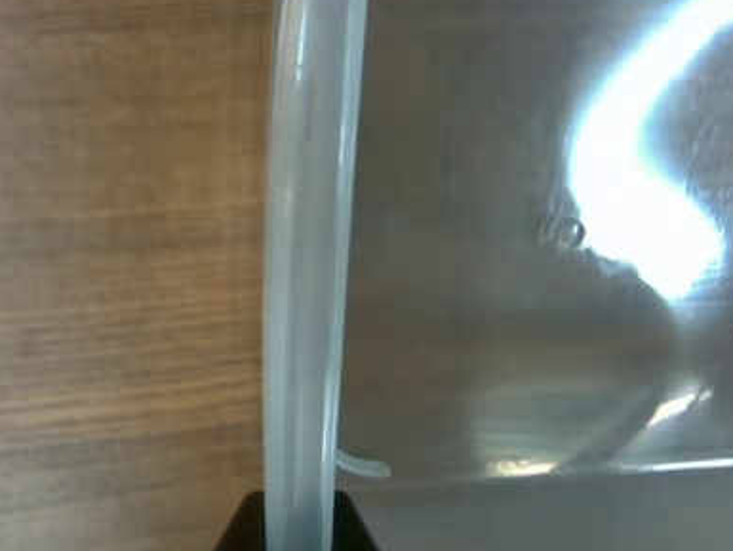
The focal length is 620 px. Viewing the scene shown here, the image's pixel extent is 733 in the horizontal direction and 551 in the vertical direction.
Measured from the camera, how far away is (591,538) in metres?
0.223

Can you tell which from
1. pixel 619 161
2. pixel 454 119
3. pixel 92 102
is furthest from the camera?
pixel 619 161

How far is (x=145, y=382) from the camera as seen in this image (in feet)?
0.521

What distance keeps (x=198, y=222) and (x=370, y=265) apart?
0.160 feet

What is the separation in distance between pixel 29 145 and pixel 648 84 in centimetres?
16.5

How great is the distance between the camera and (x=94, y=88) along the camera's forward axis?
139mm

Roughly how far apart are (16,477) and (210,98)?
112 mm

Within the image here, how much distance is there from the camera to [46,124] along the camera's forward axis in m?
0.137

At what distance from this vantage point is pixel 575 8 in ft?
0.561

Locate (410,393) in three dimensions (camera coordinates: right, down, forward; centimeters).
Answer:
(1.3, 3.6, 18.9)

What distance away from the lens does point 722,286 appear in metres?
0.212

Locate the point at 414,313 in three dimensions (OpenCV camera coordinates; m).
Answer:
(0.013, 0.011, 0.182)

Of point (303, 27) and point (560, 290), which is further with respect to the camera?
point (560, 290)

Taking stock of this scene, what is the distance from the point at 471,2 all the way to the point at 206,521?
0.159 meters

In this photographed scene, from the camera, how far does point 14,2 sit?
13.0cm

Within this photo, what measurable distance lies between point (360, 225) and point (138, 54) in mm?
70

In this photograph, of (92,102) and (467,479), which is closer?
(92,102)

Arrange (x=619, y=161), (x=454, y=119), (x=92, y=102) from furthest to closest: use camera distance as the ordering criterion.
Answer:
(x=619, y=161) → (x=454, y=119) → (x=92, y=102)

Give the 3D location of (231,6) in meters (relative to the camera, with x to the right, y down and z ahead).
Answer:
(-0.032, -0.063, 0.144)

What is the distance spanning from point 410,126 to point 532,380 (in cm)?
9.0

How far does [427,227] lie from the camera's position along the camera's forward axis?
17.5 cm

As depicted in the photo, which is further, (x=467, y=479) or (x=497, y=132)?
(x=467, y=479)

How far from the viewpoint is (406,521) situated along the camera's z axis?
0.197 meters
